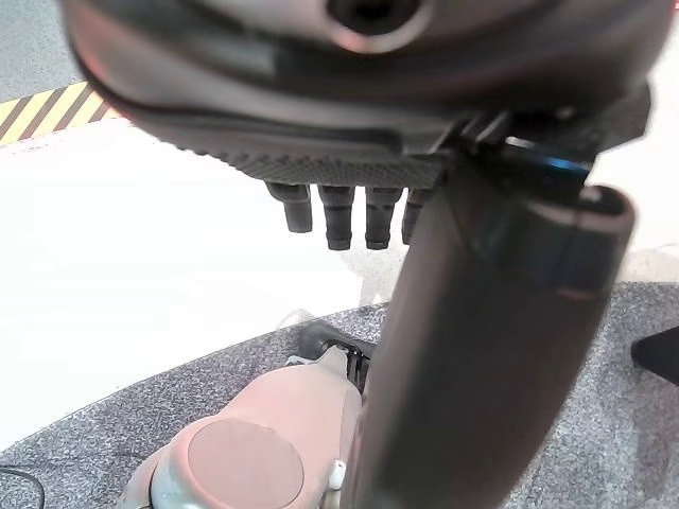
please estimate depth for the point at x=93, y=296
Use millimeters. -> Roughly 494 mm
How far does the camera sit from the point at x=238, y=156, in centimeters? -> Roughly 6.5 cm
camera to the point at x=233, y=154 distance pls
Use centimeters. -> Roughly 6.5 cm
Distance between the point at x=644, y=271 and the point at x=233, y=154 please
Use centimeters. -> Roughly 66.7 cm
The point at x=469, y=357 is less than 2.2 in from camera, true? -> No
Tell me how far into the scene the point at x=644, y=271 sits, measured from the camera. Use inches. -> Roughly 20.3 in
